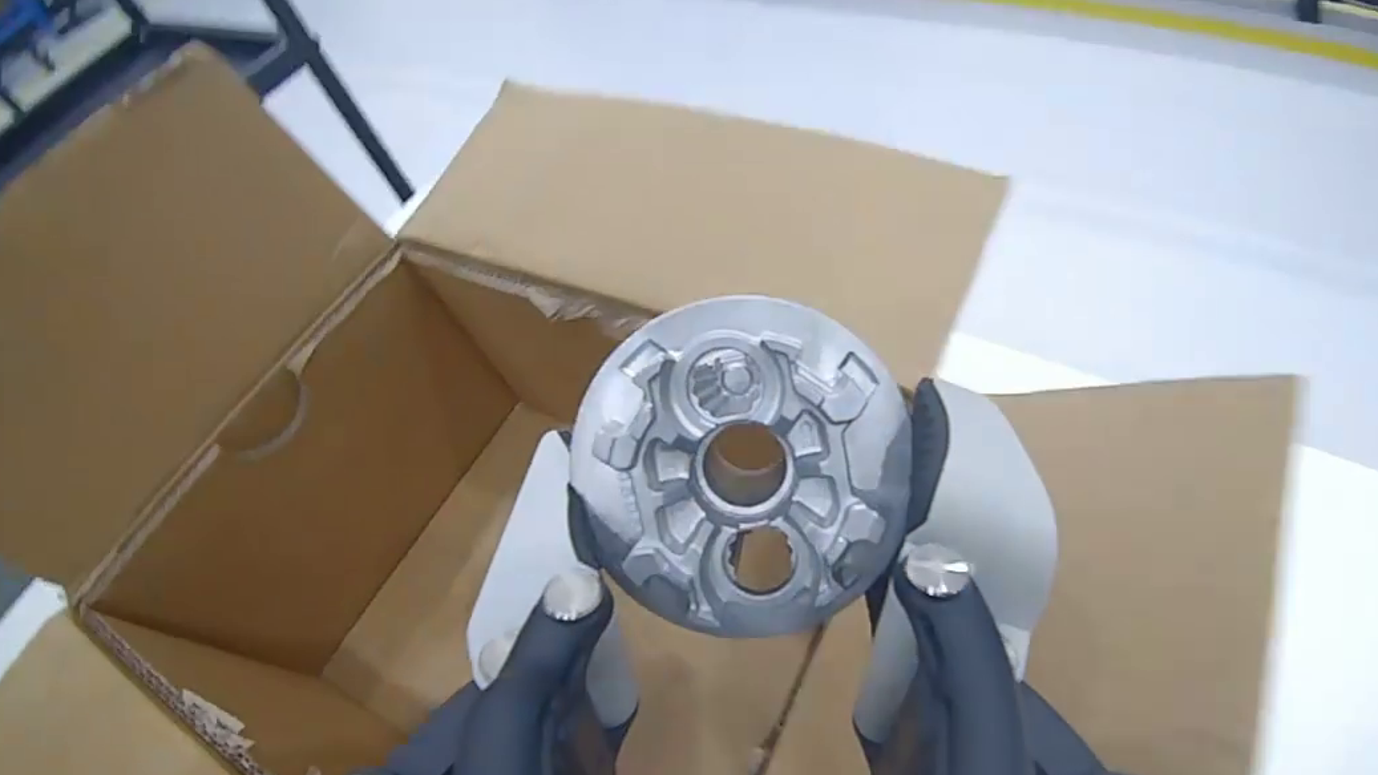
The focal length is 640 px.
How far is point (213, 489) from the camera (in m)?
0.306
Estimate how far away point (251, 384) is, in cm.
31.3
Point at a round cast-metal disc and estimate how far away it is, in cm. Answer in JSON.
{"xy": [682, 449], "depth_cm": 10.2}
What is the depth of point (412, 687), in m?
0.374
